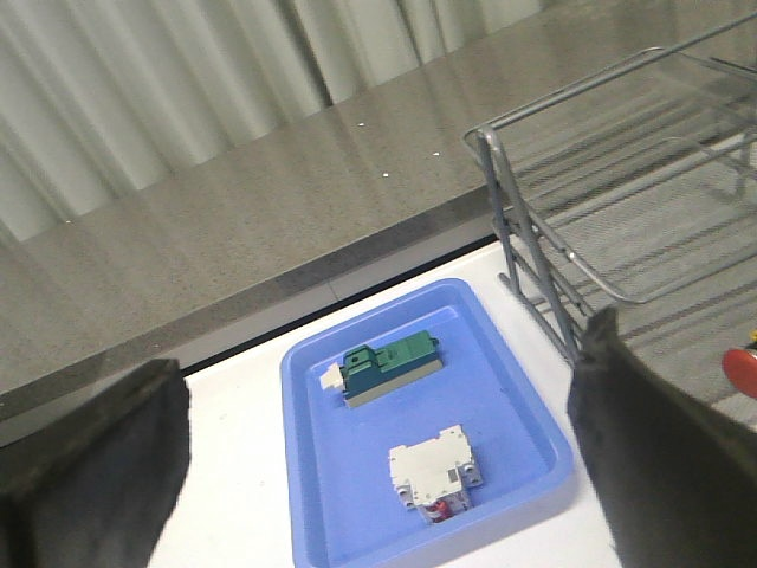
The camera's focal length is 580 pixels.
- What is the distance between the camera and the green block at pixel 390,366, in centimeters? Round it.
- approximately 63 cm
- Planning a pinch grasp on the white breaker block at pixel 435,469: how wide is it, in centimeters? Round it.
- approximately 7 cm
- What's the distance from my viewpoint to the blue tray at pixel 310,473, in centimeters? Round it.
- approximately 58 cm
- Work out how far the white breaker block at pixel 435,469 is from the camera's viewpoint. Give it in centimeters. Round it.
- approximately 50 cm
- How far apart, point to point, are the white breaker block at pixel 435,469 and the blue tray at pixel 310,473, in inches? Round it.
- approximately 6 in
